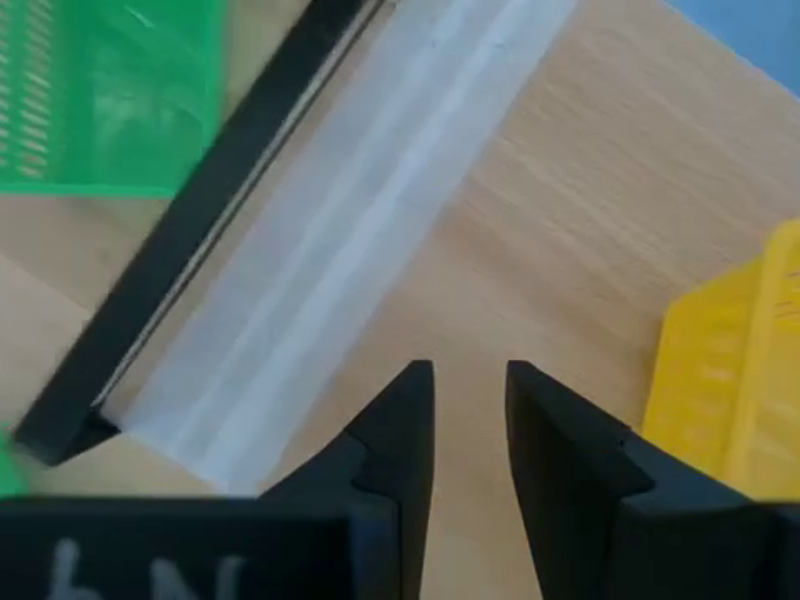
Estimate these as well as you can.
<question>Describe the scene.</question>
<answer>A black gripper with two open jaws is above a light wood-grain surface. A green plastic basket is at the upper left and a yellow one is at the right edge, with a long black bar and a translucent whitish strip running diagonally between them. A patch of blue shows in the top right corner.</answer>
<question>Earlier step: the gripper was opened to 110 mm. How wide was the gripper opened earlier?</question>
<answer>110 mm</answer>
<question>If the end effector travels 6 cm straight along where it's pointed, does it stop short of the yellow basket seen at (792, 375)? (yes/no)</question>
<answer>No.</answer>
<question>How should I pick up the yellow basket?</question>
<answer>Grip it gently by its rim and lift it level so the thin plastic doesn't bend.</answer>
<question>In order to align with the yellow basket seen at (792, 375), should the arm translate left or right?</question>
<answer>right</answer>
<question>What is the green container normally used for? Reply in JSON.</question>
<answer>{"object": "green plastic basket", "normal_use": "holding and organizing small items"}</answer>
